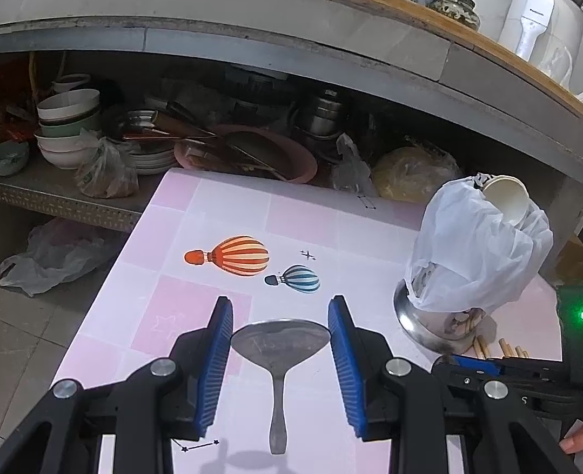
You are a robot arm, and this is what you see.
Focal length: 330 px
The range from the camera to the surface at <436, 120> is 0.845 m.
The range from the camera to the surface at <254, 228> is 0.413 m.
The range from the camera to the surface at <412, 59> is 0.328 m.
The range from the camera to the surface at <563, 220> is 0.528 m.
